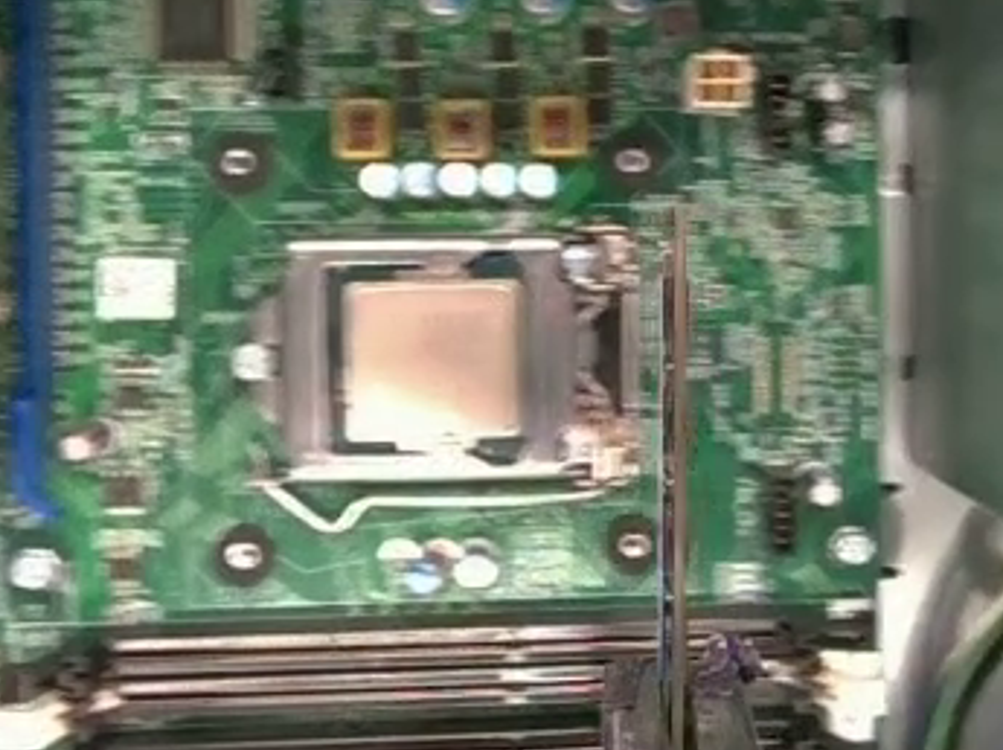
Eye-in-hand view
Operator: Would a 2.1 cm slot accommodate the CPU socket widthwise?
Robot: No.
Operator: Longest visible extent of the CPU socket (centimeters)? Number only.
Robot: 6.8
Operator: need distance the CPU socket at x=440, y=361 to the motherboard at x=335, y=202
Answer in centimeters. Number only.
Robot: 3.6
